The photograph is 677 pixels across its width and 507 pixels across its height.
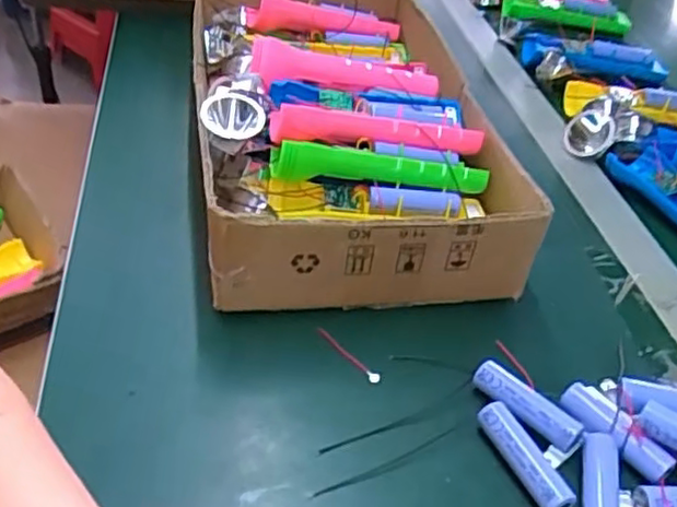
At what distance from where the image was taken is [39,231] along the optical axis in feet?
2.38

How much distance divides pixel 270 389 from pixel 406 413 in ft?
0.27

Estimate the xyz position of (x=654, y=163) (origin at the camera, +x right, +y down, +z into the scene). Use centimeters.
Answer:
(27.0, -7.7, 62.3)

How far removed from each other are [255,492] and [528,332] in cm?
21.0

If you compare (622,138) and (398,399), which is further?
(622,138)

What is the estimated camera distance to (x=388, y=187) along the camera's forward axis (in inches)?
20.29

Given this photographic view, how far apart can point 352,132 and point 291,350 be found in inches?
6.63

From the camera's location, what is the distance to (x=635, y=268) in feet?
1.76

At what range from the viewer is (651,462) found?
387 mm

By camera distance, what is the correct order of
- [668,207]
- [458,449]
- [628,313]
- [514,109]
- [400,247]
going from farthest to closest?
[514,109] > [668,207] > [628,313] > [400,247] > [458,449]

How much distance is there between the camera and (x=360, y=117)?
0.52 m

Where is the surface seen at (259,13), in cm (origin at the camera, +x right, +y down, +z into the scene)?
(-7.9, -24.1, 72.5)

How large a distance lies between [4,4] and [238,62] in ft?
7.30

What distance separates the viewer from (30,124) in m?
0.96

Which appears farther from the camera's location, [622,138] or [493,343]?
[622,138]

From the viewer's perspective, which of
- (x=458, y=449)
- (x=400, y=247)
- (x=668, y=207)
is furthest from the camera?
(x=668, y=207)

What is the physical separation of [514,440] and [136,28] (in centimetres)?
71.1

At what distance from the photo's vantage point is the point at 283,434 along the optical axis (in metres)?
0.40

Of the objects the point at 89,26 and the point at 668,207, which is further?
the point at 89,26

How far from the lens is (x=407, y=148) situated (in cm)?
52.9

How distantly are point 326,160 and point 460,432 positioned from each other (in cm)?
20.6

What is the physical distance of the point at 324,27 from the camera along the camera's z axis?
0.71m

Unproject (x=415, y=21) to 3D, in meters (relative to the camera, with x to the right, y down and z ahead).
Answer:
(0.078, -0.237, 0.738)
